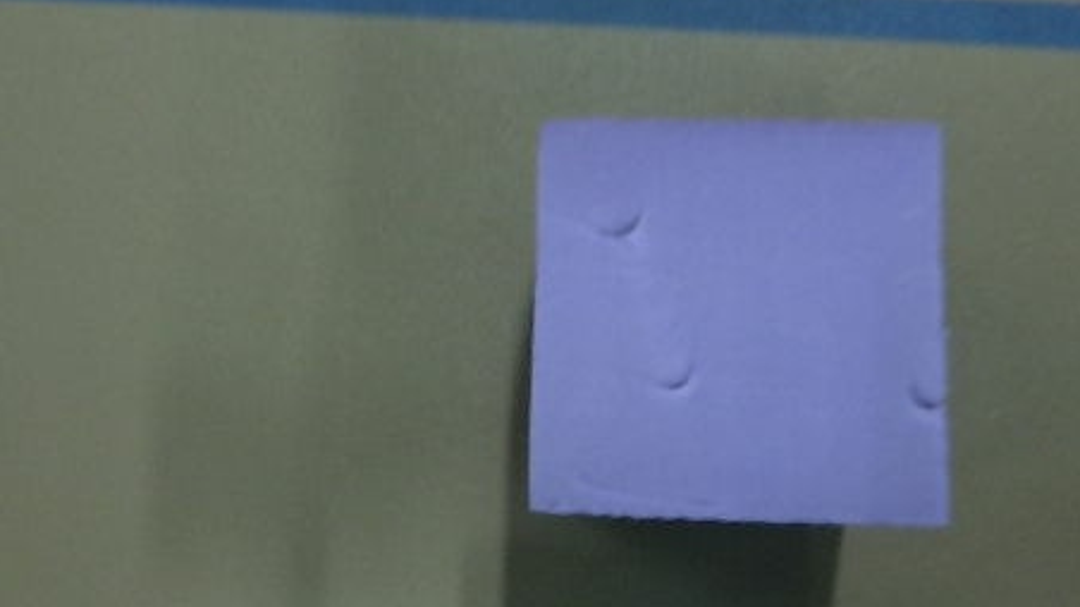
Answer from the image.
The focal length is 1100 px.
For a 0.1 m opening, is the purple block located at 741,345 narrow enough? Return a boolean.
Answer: True
